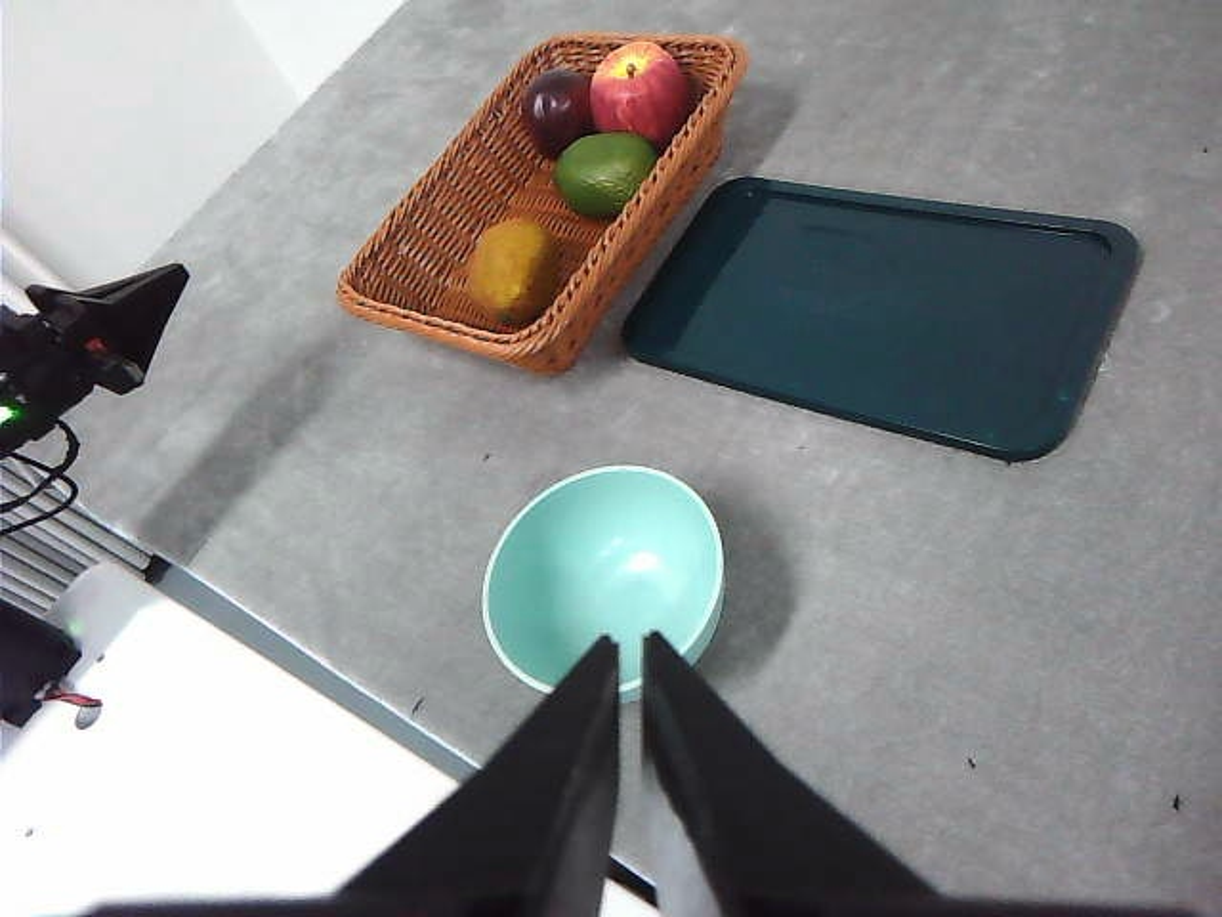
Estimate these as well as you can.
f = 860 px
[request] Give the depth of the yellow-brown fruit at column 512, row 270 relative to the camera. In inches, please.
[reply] 21.5 inches
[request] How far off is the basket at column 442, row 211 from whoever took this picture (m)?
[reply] 0.630 meters
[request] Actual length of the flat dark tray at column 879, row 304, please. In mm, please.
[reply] 268 millimeters
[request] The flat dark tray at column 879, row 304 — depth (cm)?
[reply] 50.3 centimeters
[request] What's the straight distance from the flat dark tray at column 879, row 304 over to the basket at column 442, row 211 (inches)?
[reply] 12.7 inches
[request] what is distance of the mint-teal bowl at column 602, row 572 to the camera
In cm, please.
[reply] 45.9 centimeters
